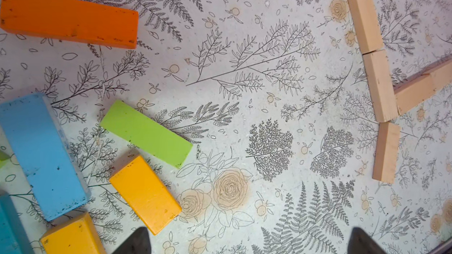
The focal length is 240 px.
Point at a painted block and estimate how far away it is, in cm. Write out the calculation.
Position in the image: (40, 151)
Opposite edges: (17, 98), (71, 210)
Span in the image = √((71 − 17)² + (210 − 98)²) = 124 px
Actual span ≈ 8.6 cm
Depth = focal length × actual span / span in the image = 240 × 8.6 / 124 = 16.6 cm
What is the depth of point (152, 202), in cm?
20.6
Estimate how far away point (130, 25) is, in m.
0.205
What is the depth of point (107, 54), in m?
0.209
